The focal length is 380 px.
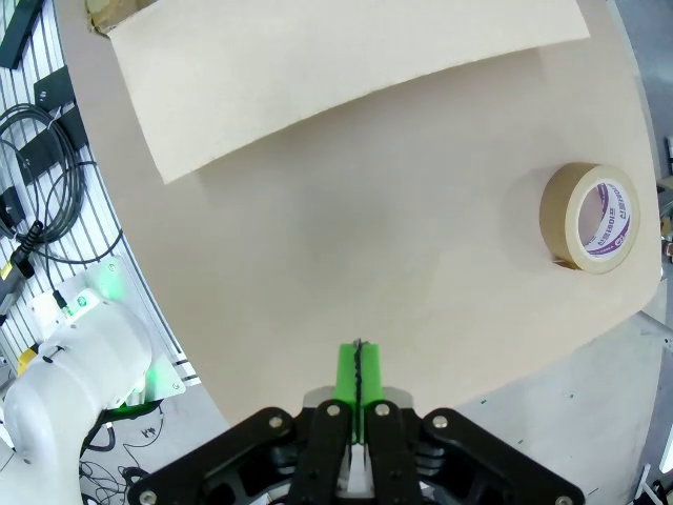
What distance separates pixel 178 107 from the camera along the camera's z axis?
217 mm

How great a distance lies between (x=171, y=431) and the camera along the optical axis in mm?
1358

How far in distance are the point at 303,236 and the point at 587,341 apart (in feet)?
1.214

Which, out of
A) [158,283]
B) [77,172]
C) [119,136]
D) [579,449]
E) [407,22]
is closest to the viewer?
[407,22]

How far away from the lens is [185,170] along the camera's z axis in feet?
0.750

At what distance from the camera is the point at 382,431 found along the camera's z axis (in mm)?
92

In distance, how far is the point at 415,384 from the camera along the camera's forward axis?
39.4 cm

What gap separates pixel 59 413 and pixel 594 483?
112.31 inches

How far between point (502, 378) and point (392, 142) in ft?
0.961

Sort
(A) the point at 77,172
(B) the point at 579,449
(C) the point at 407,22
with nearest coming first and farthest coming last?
(C) the point at 407,22
(A) the point at 77,172
(B) the point at 579,449

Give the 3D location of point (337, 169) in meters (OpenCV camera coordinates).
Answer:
(0.000, -0.083, 0.331)

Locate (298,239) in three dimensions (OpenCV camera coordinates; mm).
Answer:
(-36, -21, 347)

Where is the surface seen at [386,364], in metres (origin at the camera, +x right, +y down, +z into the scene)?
(0.052, 0.109, 0.386)

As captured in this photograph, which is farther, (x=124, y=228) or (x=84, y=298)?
(x=84, y=298)

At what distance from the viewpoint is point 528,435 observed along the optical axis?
156.6 cm

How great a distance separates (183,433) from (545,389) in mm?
1617

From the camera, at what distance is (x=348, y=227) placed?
34.6 centimetres

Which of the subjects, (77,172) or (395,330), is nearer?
(395,330)

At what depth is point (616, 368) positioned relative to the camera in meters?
1.495

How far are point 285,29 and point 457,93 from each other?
183mm

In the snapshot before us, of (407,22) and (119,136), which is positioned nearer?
(407,22)

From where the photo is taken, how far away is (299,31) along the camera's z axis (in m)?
0.203

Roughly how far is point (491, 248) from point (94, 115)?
1.395 feet
